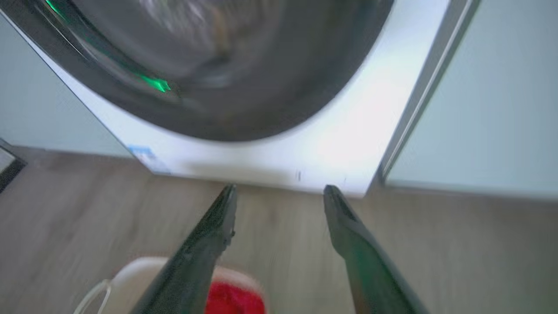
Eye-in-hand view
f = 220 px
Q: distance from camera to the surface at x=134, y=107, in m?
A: 0.356 m
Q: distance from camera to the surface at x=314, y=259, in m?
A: 0.471 m
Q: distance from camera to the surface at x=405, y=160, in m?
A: 0.421 m
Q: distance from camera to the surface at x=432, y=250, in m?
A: 0.463 m
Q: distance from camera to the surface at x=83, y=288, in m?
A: 0.462 m
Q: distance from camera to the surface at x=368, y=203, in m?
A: 0.540 m
